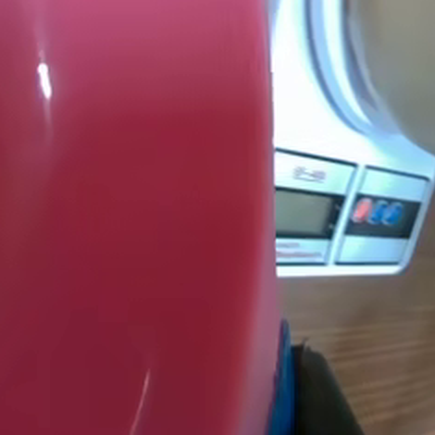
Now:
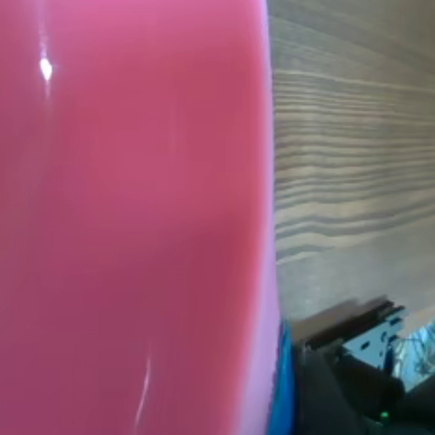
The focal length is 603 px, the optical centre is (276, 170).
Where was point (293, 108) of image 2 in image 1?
out of view
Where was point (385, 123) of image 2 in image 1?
out of view
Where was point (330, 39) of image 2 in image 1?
out of view
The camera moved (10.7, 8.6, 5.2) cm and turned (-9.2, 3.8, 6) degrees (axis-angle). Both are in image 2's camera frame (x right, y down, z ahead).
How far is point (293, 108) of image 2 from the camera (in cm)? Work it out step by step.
Same point in image 1: out of view, so can't triangulate
Depth by eye ≈ 44.1 cm
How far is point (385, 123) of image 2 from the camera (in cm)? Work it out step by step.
Same point in image 1: out of view, so can't triangulate
Depth by eye ≈ 54.7 cm
